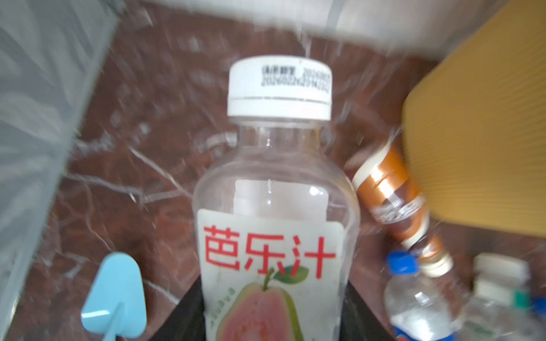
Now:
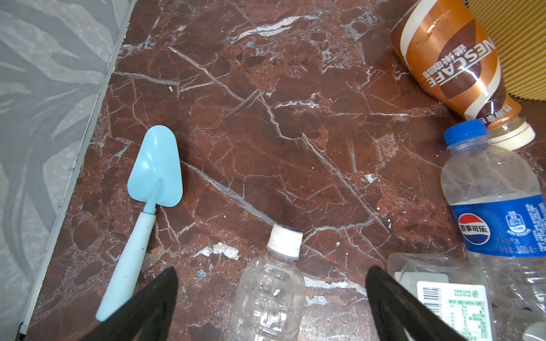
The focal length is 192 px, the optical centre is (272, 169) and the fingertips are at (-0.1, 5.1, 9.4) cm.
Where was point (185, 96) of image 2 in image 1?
[150, 208]
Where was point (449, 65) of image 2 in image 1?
[391, 211]
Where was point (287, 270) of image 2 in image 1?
out of view
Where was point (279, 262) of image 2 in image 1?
out of view
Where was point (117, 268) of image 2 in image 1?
out of view
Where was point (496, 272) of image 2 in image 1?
out of view
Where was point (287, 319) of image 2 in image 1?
out of view
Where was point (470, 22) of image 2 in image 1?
[406, 181]
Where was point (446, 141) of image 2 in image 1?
[388, 264]
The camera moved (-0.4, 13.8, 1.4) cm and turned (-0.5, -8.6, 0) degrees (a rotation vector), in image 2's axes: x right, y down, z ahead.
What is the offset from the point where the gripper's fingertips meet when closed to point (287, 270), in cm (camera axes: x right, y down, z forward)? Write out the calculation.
Same point in image 1: out of view, so can't triangulate
Estimated depth ≈ 17.2 cm
Right of the camera ≈ 1.4 cm
Down from the camera ≈ 8.5 cm
Offset = (right, down, depth) − fingertips = (1.4, 8.5, 17.2) − (-0.1, 5.1, 9.4) = (1.5, 3.4, 7.8) cm
Between the fingers? no
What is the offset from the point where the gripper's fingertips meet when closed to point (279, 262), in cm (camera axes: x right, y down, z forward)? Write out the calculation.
Same point in image 1: out of view, so can't triangulate
Estimated depth ≈ 17.5 cm
Right of the camera ≈ 0.7 cm
Down from the camera ≈ 8.0 cm
Offset = (right, down, depth) − fingertips = (0.7, 8.0, 17.5) − (-0.1, 5.1, 9.4) = (0.8, 2.9, 8.1) cm
Between the fingers? no
